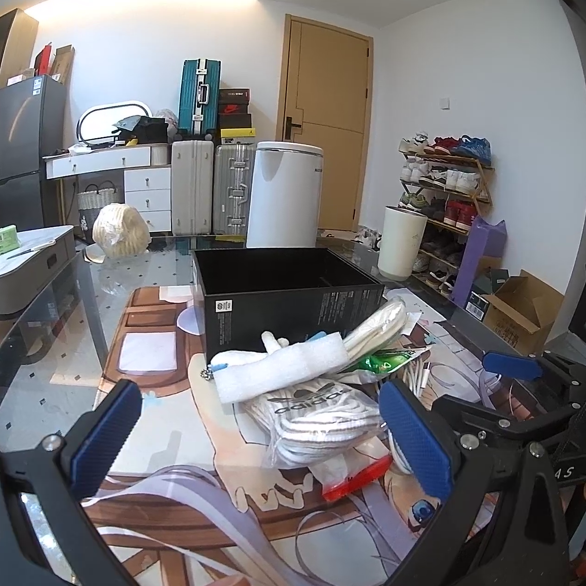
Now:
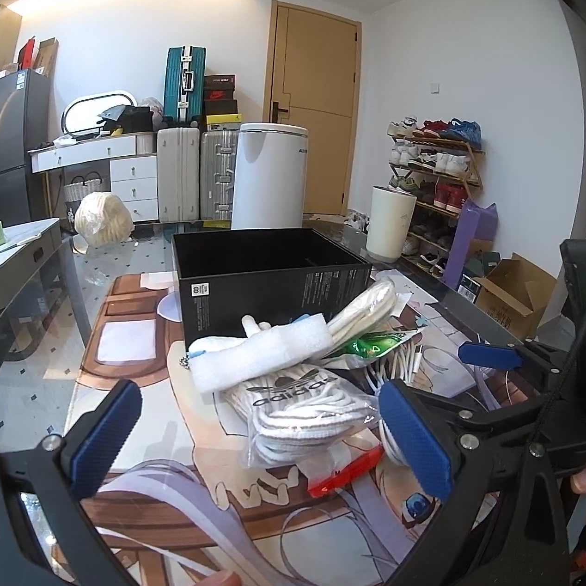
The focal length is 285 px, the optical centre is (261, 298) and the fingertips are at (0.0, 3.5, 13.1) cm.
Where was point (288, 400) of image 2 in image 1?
[307, 409]
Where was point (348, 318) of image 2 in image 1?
[362, 336]
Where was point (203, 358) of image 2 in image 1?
[227, 371]
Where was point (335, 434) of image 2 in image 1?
[350, 438]
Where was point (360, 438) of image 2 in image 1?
[371, 447]
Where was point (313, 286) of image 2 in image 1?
[329, 305]
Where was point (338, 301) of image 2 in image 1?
[352, 319]
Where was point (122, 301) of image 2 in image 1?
[142, 313]
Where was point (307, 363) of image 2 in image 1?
[323, 377]
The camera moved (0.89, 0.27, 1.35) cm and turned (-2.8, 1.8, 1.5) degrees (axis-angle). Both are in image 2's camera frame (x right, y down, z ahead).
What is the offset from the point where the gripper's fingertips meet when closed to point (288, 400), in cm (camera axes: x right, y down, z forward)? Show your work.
In image 1: (307, 409)
Lens distortion: too large to triangulate
Depth ~ 13.0 cm
Right of the camera ~ 1.3 cm
Down from the camera ~ 4.9 cm
Offset = (right, down, depth) - fingertips = (1.3, 4.9, 13.0) - (0.0, 3.5, 13.1) = (1.3, 1.4, -0.1) cm
Would closing now pinch that exact spot? maybe
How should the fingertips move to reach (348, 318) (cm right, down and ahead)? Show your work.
In image 1: (362, 336)
Lens distortion: small
Without the rotation = (362, 336) rotated by (2.8, -1.8, -1.5) degrees = (352, 319)
Shift in x = 352 - 348 = 4 px, too small to triangulate
Depth ~ 19.9 cm
Right of the camera ~ 6.3 cm
Down from the camera ~ 1.4 cm
Offset = (right, down, depth) - fingertips = (6.3, 1.4, 19.9) - (0.0, 3.5, 13.1) = (6.3, -2.1, 6.8) cm
Would closing now pinch that exact spot? no
